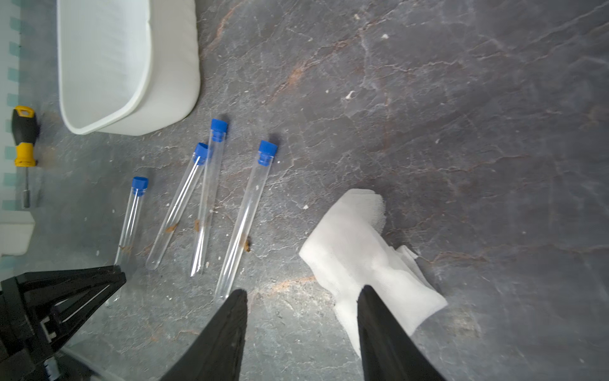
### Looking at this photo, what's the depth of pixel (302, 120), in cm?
19.3

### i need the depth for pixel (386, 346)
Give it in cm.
6.6

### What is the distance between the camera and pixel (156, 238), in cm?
26.8

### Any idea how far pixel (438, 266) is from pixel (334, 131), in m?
0.121

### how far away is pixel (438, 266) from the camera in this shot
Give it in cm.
14.8

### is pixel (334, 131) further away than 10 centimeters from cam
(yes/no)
yes

